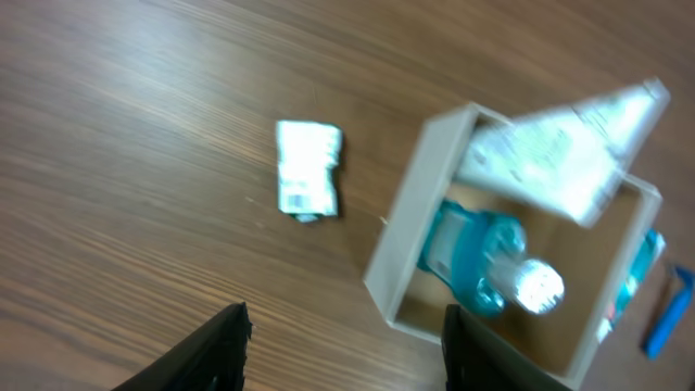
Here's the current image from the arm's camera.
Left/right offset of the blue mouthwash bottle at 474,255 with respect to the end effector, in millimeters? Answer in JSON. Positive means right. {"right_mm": 89}
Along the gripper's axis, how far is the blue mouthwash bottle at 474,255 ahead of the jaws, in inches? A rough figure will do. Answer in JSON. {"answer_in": 5}
